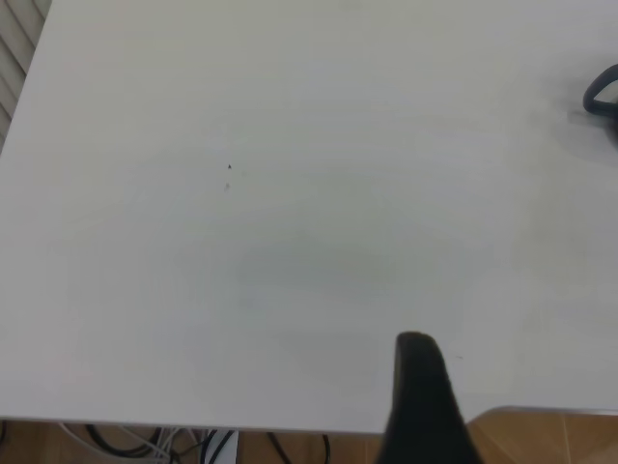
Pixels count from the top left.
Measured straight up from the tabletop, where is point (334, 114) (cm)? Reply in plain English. Measured up from the tabletop, point (334, 114) is at 0.0 cm.
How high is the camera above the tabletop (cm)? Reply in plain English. The lens's height over the tabletop is 47.9 cm.
